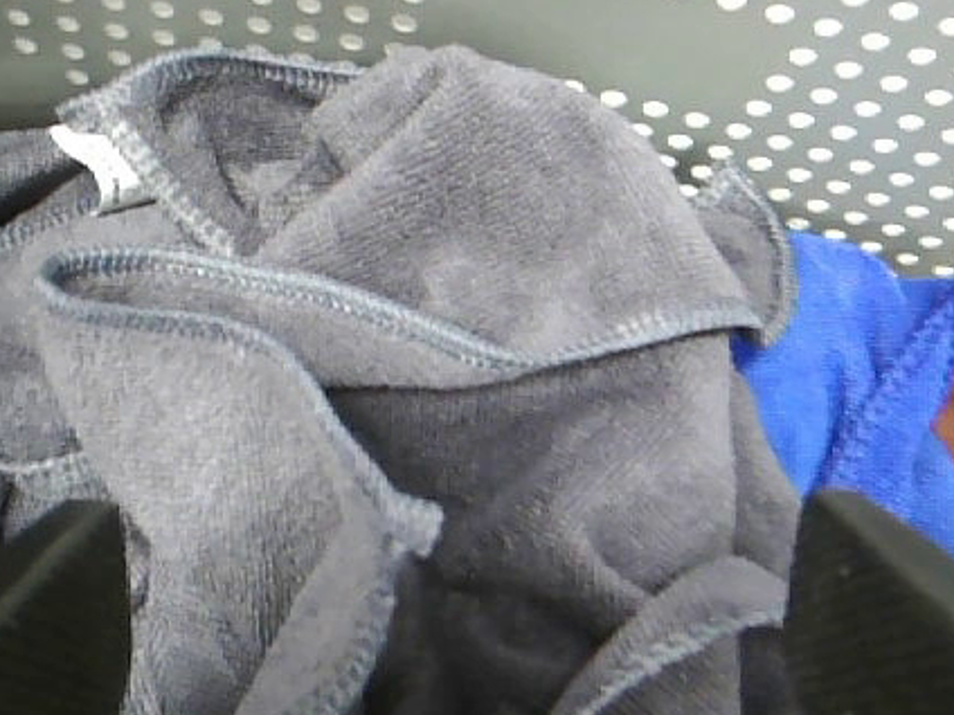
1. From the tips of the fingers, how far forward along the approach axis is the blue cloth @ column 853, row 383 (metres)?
Ignoring sideways offset, the blue cloth @ column 853, row 383 is ahead of the fingertips along the tool axis by 0.120 m.
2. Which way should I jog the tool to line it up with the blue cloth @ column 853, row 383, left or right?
To reach the blue cloth @ column 853, row 383, the hand has to go right.
